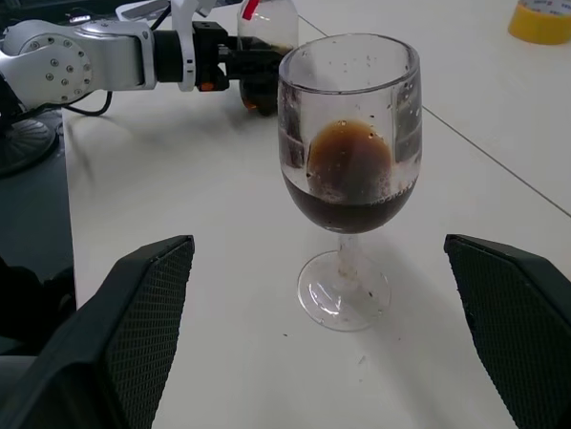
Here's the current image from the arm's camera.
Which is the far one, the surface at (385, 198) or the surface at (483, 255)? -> the surface at (385, 198)
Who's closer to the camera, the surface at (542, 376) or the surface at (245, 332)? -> the surface at (542, 376)
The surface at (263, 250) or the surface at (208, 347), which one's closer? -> the surface at (208, 347)
